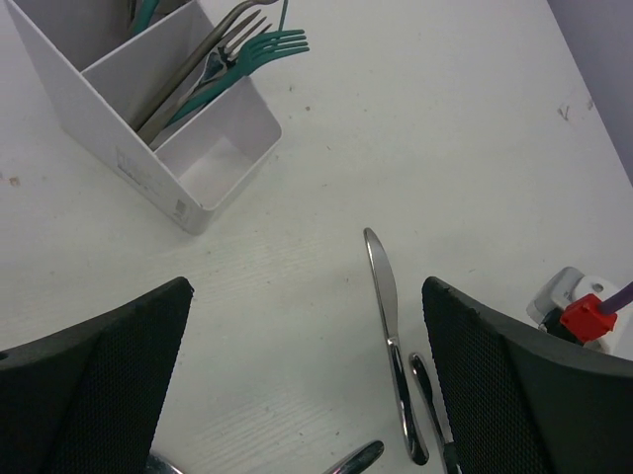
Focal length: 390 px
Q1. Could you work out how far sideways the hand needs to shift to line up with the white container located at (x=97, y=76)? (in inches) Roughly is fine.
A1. Left: 5 in

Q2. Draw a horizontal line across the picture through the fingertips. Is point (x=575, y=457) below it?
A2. Yes

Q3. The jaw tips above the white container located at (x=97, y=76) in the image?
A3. No

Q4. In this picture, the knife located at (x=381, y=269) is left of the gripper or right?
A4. Right

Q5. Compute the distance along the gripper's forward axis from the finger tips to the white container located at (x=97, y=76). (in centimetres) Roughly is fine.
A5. 14 cm

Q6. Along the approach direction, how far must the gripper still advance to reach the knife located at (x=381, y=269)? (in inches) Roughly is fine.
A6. 6 in

